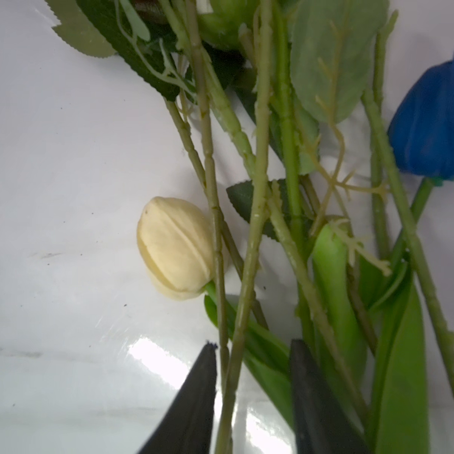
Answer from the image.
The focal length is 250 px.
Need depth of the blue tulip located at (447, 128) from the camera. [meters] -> That's 0.084 meters.
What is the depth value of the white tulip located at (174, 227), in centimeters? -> 10.0 centimeters or so.
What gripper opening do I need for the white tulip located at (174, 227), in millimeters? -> About 31 millimeters, judging by the image.
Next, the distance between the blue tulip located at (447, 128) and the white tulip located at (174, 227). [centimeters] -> approx 10.2 centimeters
